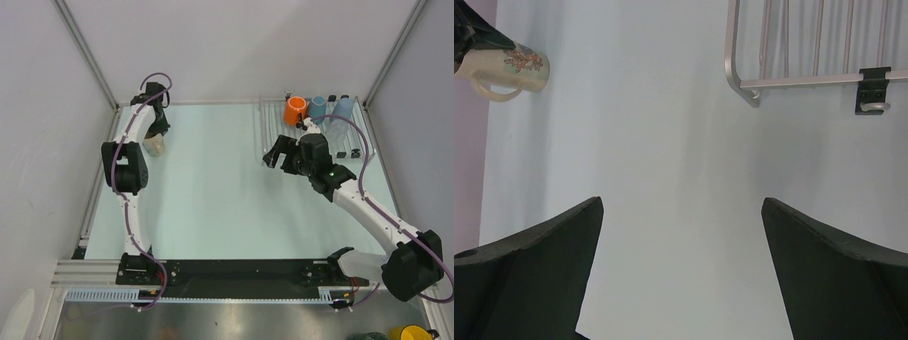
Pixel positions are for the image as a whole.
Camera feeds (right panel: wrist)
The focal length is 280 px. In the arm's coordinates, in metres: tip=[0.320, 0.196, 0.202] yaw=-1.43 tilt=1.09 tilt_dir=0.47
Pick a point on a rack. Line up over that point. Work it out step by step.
Rack: pixel (745, 85)
Where the gripper would land: (772, 202)
Error right in the image: about 0.001 m
Error up in the image: about 0.105 m
Image right, in the arm's axes = (cos(yaw), sin(yaw)) = (cos(-1.43), sin(-1.43)) = (0.140, -0.990)
Image up, in the arm's axes = (-sin(yaw), cos(yaw)) = (0.990, 0.140)
Move = error right * image right + error up * image up = 0.001 * (0.140, -0.990) + 0.105 * (0.990, 0.140) = (0.104, 0.014) m
Target = tip + move = (0.320, 0.196) + (0.104, 0.014) = (0.424, 0.210) m
Distance to move = sqrt(0.104^2 + 0.014^2) = 0.105 m
Lined up already (within 0.02 m)? 0.105 >= 0.02, so no
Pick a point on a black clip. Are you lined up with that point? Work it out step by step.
Black clip: pixel (872, 87)
Where the gripper would land: (772, 202)
Error right in the image: about 0.096 m
Error up in the image: about 0.086 m
Image right, in the arm's axes = (cos(yaw), sin(yaw)) = (cos(-1.43), sin(-1.43)) = (0.140, -0.990)
Image up, in the arm's axes = (-sin(yaw), cos(yaw)) = (0.990, 0.140)
Move = error right * image right + error up * image up = 0.096 * (0.140, -0.990) + 0.086 * (0.990, 0.140) = (0.099, -0.083) m
Target = tip + move = (0.320, 0.196) + (0.099, -0.083) = (0.419, 0.113) m
Distance to move = sqrt(0.099^2 + (-0.083)^2) = 0.129 m
Lined up (within 0.02 m)? 0.129 >= 0.02, so no
